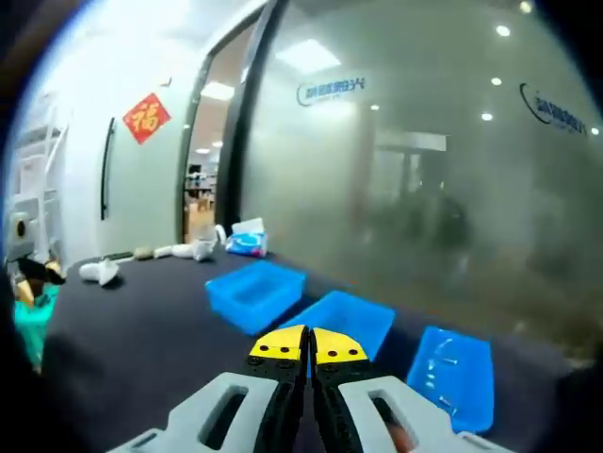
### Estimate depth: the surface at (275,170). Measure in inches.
24.9 in

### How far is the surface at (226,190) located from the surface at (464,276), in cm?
83.3 cm

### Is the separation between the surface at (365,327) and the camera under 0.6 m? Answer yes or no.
yes

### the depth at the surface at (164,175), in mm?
1228 mm

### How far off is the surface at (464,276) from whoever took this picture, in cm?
30.9 cm

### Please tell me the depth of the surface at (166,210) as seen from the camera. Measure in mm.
1311 mm

